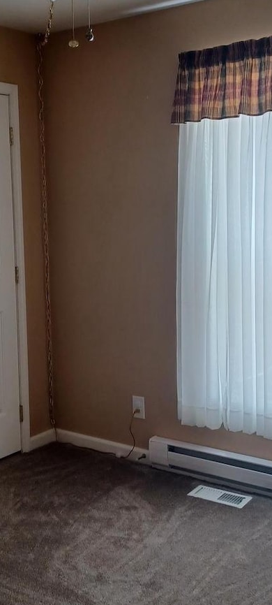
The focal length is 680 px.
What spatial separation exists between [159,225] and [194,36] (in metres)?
1.00

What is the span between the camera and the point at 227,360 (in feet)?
11.4

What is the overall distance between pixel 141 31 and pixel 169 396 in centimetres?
200

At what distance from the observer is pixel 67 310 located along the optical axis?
4.23m

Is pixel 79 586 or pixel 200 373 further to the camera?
pixel 200 373

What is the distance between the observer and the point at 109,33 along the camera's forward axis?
377 centimetres

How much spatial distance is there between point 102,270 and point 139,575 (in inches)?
69.7

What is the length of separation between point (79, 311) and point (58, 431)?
31.4 inches

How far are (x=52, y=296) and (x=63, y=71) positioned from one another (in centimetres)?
137

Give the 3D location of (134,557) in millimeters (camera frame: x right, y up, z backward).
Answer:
(-9, -1064, -2932)

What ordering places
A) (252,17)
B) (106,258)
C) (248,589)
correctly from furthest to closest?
(106,258) → (252,17) → (248,589)

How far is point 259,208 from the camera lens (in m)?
3.26

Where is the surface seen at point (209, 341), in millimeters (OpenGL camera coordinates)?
(375, -198, -3516)

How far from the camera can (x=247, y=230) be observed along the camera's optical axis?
3.32m

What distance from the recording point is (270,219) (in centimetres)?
322

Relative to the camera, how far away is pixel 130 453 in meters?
4.01

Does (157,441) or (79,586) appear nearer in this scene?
(79,586)

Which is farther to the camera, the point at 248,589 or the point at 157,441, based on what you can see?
the point at 157,441

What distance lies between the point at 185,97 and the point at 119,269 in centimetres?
105

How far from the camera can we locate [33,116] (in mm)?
4092

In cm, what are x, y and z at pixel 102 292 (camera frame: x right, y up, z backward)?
(-20, 6, -403)

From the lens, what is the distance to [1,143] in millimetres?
3868

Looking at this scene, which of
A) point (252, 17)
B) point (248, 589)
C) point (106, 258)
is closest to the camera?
point (248, 589)
